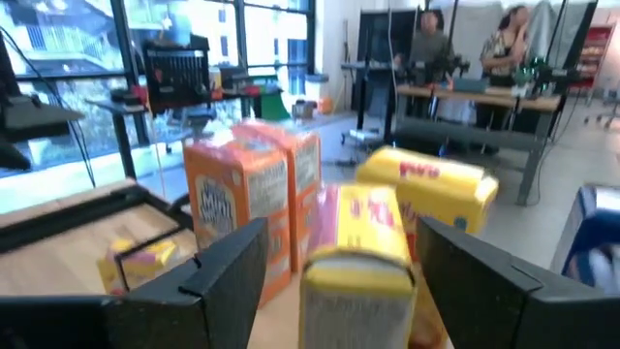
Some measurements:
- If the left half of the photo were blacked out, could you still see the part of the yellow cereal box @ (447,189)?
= yes
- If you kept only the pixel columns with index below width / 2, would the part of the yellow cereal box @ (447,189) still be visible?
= no
